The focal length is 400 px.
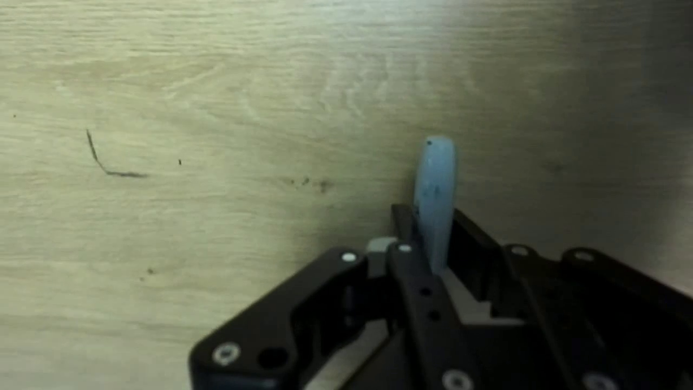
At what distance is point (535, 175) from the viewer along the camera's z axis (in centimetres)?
20.6

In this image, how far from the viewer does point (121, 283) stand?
26.3 centimetres

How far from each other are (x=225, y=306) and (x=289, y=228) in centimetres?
7.9

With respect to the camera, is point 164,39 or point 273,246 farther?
point 273,246

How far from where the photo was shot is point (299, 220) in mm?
230

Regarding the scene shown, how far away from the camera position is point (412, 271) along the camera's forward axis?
115 millimetres

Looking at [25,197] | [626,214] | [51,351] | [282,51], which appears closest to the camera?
[282,51]

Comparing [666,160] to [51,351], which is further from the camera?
[51,351]

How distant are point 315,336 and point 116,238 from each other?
7.66 inches

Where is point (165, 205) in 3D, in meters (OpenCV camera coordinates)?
(-0.108, 0.006, 0.234)

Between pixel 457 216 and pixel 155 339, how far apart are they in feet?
0.790

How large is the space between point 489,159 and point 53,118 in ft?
0.768

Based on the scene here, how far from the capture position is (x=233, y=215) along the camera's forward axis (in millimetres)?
232

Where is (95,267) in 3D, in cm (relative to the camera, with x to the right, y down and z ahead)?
(-16.6, 4.7, 25.9)

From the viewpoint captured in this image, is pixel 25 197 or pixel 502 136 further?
pixel 25 197

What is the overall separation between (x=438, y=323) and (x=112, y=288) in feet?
0.832

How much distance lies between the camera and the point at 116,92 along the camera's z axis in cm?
20.6

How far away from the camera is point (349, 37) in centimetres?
18.5

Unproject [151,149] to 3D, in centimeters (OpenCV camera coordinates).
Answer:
(-10.9, -2.6, 21.8)

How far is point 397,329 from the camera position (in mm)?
103

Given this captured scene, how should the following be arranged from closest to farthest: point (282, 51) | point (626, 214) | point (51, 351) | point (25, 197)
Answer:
point (282, 51)
point (626, 214)
point (25, 197)
point (51, 351)

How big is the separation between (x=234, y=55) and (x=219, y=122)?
3.5cm

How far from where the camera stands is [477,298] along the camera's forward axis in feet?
0.439
